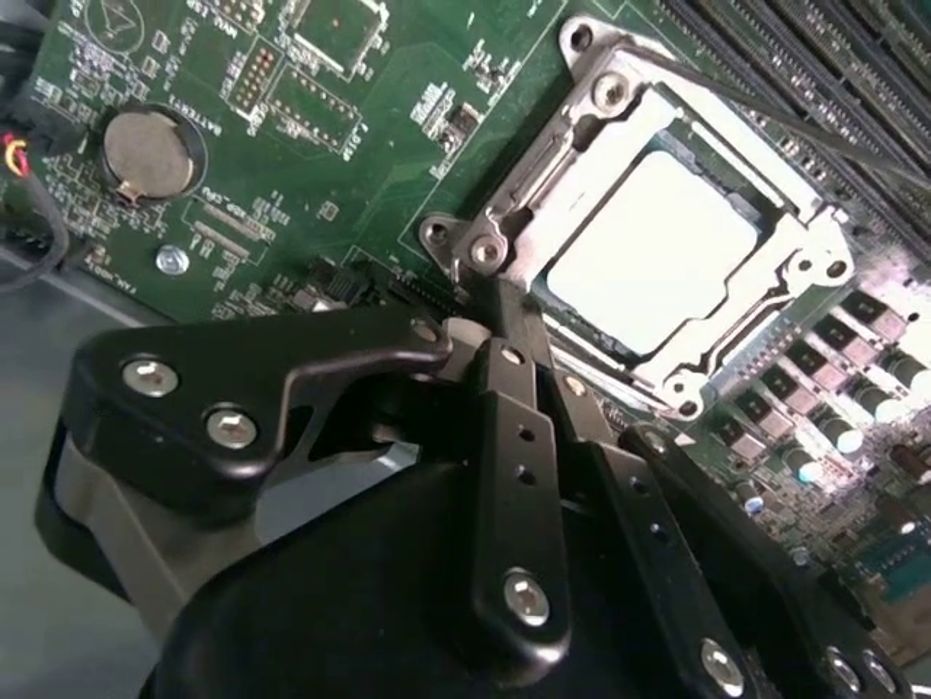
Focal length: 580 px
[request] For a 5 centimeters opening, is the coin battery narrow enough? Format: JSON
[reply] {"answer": true}
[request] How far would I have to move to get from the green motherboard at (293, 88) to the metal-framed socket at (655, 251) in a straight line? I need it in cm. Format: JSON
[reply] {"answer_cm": 9.8}
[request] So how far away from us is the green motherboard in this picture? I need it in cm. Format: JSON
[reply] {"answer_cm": 13.5}
